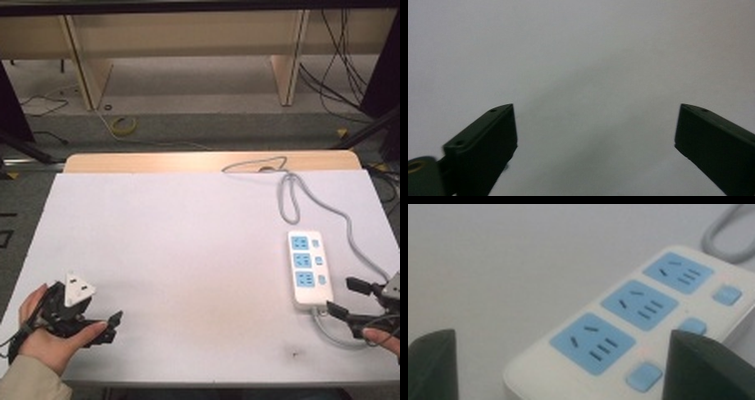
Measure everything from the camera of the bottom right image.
Operator: Please tell me the depth of the spot at column 730, row 251 as seen from the camera. I need it in centimeters. Just the number.
Robot: 31.7
Operator: Camera-to-spot at column 591, row 238 range in centimeters? Just the number.
Robot: 32.4
Operator: What depth does the camera see the strip at column 643, row 330 at in centimeters? Just the number.
Robot: 20.3
Operator: Which one is closer to the lens, the spot at column 653, row 349 or the spot at column 440, row 353, in this image?
Robot: spot at column 440, row 353
Operator: What distance is the spot at column 712, row 332 from the camera at in centimeters? Just the number.
Robot: 20.5
Operator: Depth reading at the spot at column 585, row 365 in centimeters? Just the number.
Robot: 18.3
